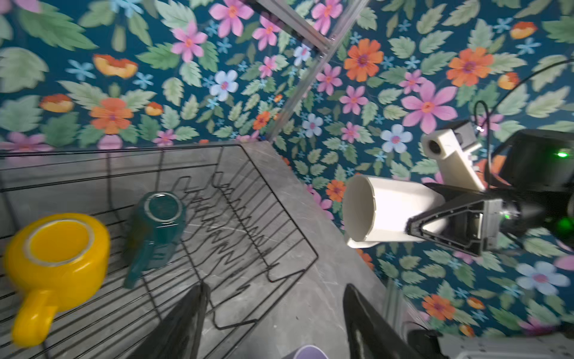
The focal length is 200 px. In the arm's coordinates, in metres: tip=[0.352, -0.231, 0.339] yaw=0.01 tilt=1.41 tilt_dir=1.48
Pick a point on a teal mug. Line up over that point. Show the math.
Teal mug: at (158, 226)
Going straight down, the gripper lands: below the image
Offset right in the image ≈ -0.070 m
Offset up in the image ≈ 0.138 m
Image right, in the arm's axes = (cos(yaw), sin(yaw)) = (cos(0.01), sin(0.01)) = (1.000, 0.010)
Image up, in the arm's axes = (-sin(yaw), cos(yaw)) = (-0.010, 1.000)
Move = offset right * image right + offset up * image up = -0.070 * (1.000, 0.010) + 0.138 * (-0.010, 1.000) = (-0.071, 0.137) m
Target = tip + move = (0.352, -0.231) + (-0.071, 0.137) = (0.281, -0.094) m
Distance to move = sqrt((-0.071)^2 + 0.137^2) = 0.154 m
Already lined up (within 0.02 m)? 0.154 >= 0.02, so no
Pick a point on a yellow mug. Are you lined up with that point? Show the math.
Yellow mug: at (59, 248)
Going straight down, the gripper lands: below the image
Offset right in the image ≈ -0.147 m
Offset up in the image ≈ 0.087 m
Image right, in the arm's axes = (cos(yaw), sin(yaw)) = (cos(0.01), sin(0.01)) = (1.000, 0.010)
Image up, in the arm's axes = (-sin(yaw), cos(yaw)) = (-0.010, 1.000)
Move = offset right * image right + offset up * image up = -0.147 * (1.000, 0.010) + 0.087 * (-0.010, 1.000) = (-0.148, 0.086) m
Target = tip + move = (0.352, -0.231) + (-0.148, 0.086) = (0.204, -0.145) m
Distance to move = sqrt((-0.148)^2 + 0.086^2) = 0.171 m
Lined up (within 0.02 m)? 0.171 >= 0.02, so no
